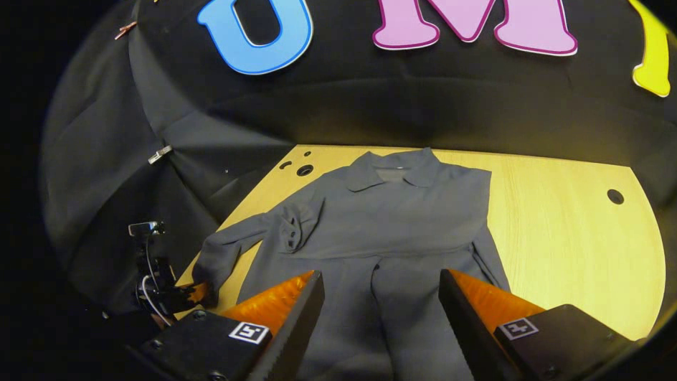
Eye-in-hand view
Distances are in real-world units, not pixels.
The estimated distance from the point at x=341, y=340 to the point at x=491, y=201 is 41.1 cm.
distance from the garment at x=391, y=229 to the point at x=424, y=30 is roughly 41.4 cm
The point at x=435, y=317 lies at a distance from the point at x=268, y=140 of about 81.3 cm.
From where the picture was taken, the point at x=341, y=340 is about 28.1 cm away.
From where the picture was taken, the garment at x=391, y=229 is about 41.6 cm away.
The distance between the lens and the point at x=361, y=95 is 47.8 cm.
